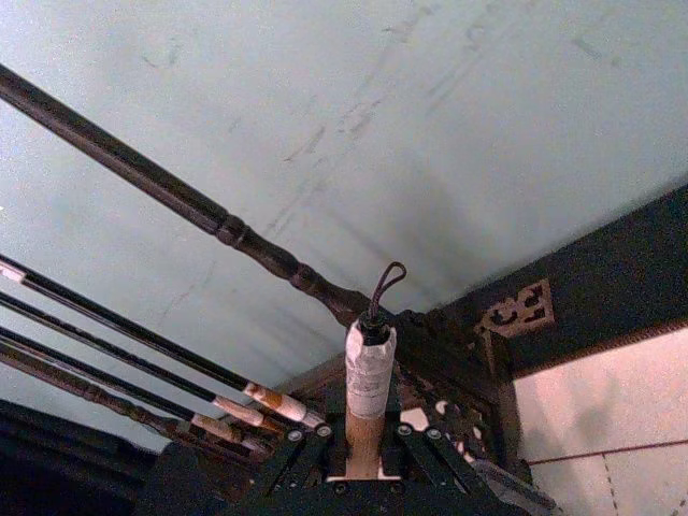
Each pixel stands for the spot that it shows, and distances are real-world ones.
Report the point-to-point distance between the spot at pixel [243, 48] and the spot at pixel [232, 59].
My estimate is 10mm.
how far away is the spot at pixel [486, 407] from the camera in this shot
243mm.
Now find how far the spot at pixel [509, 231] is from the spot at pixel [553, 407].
Roughly 126mm.
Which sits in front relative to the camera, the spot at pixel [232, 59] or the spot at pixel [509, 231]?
It looks like the spot at pixel [232, 59] is nearer.
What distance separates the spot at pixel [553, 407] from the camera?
The spot at pixel [553, 407] sits about 240mm away.
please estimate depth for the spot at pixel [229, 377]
That's 261mm.
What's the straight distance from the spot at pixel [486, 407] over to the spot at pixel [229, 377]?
~155mm
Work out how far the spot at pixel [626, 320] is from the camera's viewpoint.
Around 234mm.
